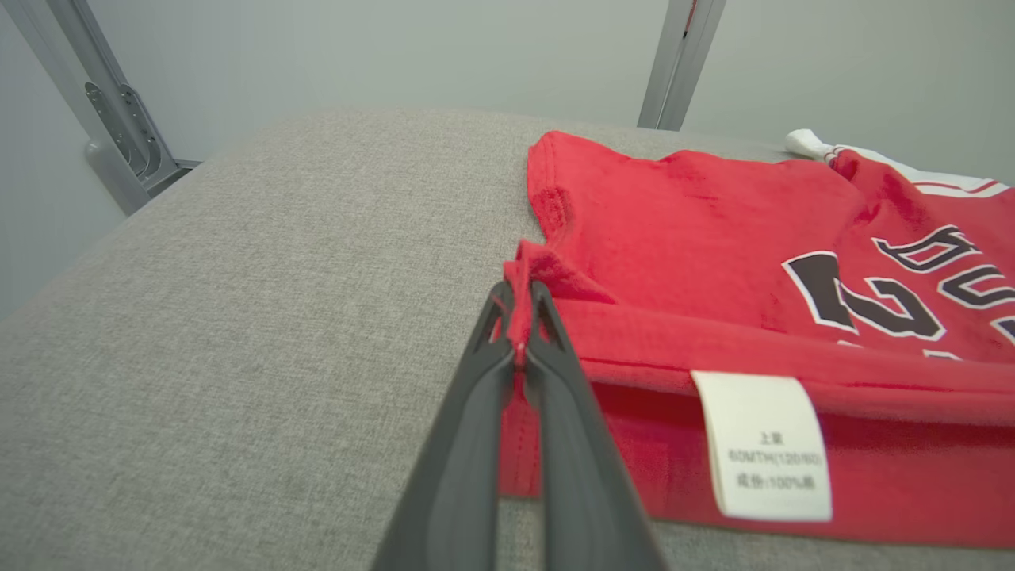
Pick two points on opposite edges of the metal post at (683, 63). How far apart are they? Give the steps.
True size ≈ 7.3 cm
Endpoints: (656, 54), (701, 69)
Apparent size = √((701 - 656)² + (69 - 54)²) = 47 px
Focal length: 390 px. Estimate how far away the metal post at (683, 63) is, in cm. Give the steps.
Depth = focal length · true size / apparent size = 390 · 7.3 / 47 = 60.6 cm
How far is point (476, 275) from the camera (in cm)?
19.4
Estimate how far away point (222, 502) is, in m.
0.123
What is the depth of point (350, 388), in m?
0.151
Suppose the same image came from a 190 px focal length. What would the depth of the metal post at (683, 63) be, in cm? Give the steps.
Depth = focal length · true size / apparent size = 190 · 7.3 / 47 = 29.5 cm
